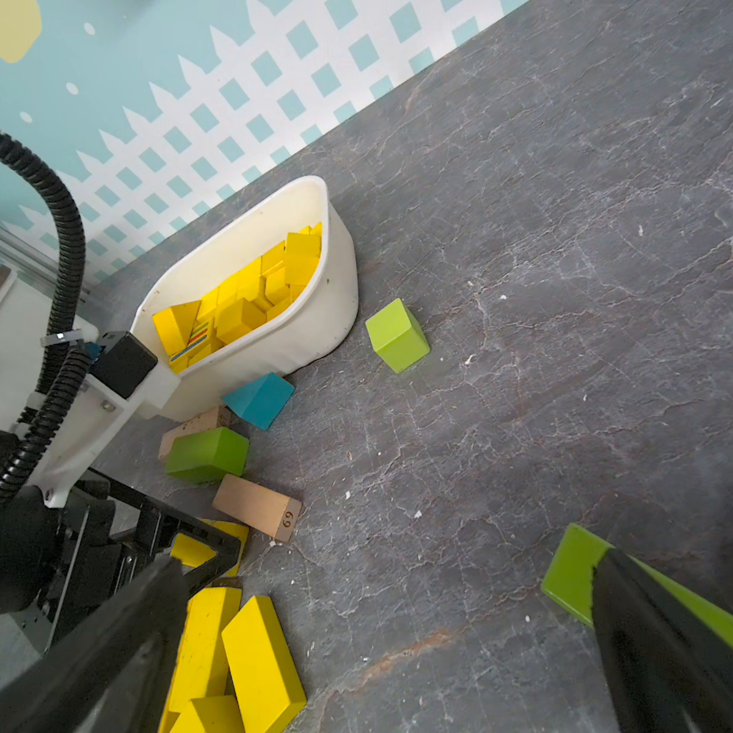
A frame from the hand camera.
(1) Determine the displacement, expressed in the gripper frame, that brings the fingertips to the yellow block located at (269, 688). I need it in metres. Round it.
Solution: left by 0.06 m, down by 0.16 m, forward by 0.06 m
(2) If the jaws kept going straight ahead, would they pass within 0.04 m of the white tub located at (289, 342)?
Solution: no
(3) How far is it from the fingertips to the green block located at (395, 331), in metres? Round it.
Solution: 0.19 m
(4) how much further does the gripper need to advance to be level with the white tub
I need it in metres. Round it.
Solution: 0.22 m
